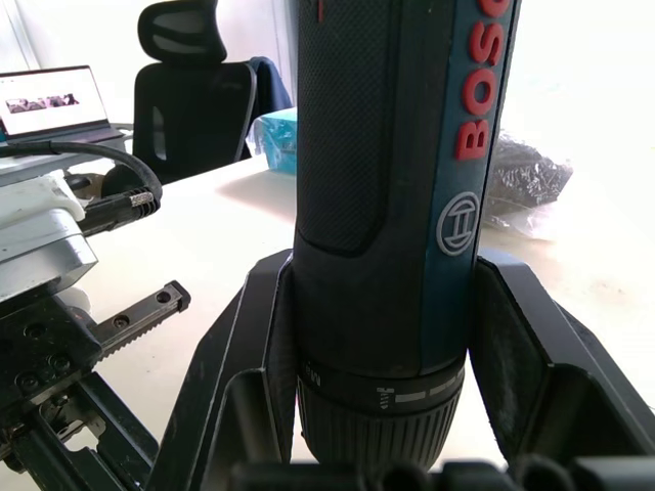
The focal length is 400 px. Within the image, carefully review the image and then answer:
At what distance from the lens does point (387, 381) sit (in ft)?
0.248

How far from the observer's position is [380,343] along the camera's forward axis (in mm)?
73

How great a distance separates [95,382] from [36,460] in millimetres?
27

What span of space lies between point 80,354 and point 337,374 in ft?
0.344

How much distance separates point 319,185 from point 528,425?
0.052 m

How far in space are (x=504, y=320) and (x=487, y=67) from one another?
0.137 ft

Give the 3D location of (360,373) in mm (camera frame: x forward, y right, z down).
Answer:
(76, 7, 25)

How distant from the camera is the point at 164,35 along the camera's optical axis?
3.413 feet

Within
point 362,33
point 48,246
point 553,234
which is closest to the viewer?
point 362,33

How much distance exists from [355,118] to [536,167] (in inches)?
14.71

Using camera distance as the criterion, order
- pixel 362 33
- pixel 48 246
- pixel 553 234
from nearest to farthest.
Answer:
pixel 362 33
pixel 48 246
pixel 553 234

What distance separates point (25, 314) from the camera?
131mm

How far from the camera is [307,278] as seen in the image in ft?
0.249

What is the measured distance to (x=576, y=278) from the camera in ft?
1.065

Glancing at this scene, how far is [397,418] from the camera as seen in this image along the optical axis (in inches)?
3.11

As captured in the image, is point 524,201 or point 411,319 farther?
point 524,201

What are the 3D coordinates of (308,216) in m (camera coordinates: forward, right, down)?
(0.073, -0.003, -0.005)

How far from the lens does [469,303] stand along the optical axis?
7.7 centimetres

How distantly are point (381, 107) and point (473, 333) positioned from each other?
0.049m

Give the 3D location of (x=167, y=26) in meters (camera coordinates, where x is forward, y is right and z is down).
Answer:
(1.030, -0.417, -0.571)

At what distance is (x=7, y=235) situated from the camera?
10.6 cm

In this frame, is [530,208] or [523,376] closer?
[523,376]

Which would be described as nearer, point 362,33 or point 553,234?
point 362,33
